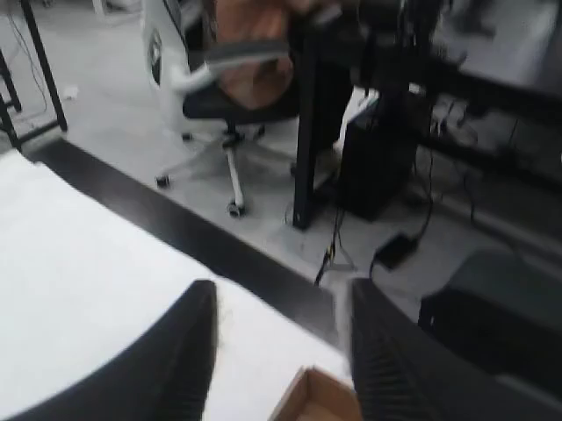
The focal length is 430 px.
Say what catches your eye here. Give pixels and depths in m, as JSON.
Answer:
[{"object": "box", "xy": [309, 397], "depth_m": 0.409}, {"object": "office chair", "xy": [204, 104], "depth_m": 1.472}]

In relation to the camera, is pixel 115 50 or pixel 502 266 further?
pixel 115 50

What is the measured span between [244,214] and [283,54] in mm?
595

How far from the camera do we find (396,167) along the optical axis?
1758 millimetres

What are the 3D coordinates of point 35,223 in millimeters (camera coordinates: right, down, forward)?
(-321, 42, 567)

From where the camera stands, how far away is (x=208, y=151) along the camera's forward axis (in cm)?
197.9

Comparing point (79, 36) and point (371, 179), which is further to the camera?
point (79, 36)

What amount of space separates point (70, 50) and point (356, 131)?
218.3 cm

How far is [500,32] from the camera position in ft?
3.84

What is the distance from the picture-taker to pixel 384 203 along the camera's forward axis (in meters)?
1.74

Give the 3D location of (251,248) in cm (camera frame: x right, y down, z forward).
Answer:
(-3.9, 7.3, 55.2)

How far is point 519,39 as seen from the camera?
3.720ft

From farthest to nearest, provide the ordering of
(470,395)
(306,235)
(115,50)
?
1. (115,50)
2. (306,235)
3. (470,395)

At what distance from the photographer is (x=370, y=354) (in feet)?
0.32

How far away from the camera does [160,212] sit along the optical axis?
23.48 inches

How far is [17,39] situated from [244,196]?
2136 mm

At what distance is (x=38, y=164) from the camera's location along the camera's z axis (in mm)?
662

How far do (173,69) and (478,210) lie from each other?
126.2 cm
